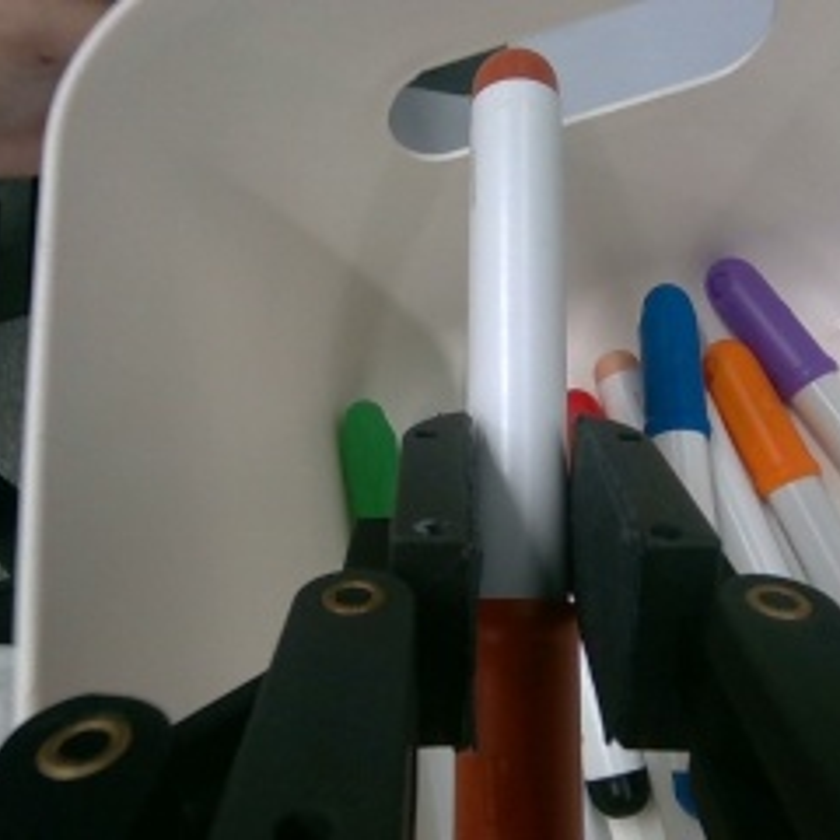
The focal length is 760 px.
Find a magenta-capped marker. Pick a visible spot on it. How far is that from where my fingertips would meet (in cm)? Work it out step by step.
Where the fingertips would meet: pixel (504, 464), depth ≈ 11.2 cm
Magenta-capped marker: pixel (750, 306), depth ≈ 21.7 cm
Ahead = object depth − fingertip depth = 21.7 − 11.2 = 10.5 cm
Right of the fingertips ≈ 7.9 cm
Down from the fingertips ≈ -3.9 cm
Straight-line distance = √(ahead² + right² + down²) = √(10.5² + 7.9² + (-3.9)²) = 13.7 cm
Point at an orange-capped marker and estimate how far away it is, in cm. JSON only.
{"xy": [782, 467], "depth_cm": 20.0}
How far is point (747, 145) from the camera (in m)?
0.190
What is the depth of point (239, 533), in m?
0.137
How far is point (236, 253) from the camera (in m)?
0.158
